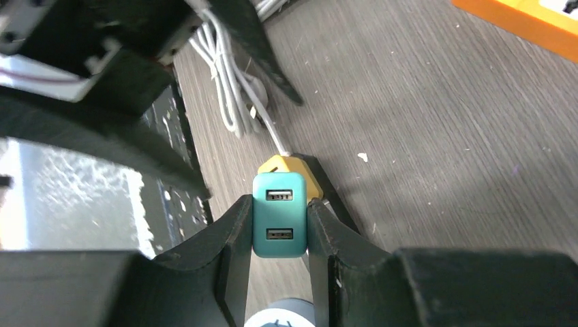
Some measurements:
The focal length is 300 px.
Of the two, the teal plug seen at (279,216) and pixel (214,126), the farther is pixel (214,126).
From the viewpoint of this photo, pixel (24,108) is 12.6 cm away.
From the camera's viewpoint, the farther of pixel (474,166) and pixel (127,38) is pixel (474,166).
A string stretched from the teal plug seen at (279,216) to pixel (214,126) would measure 25.5 cm.
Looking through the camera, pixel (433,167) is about 24.1 cm away.
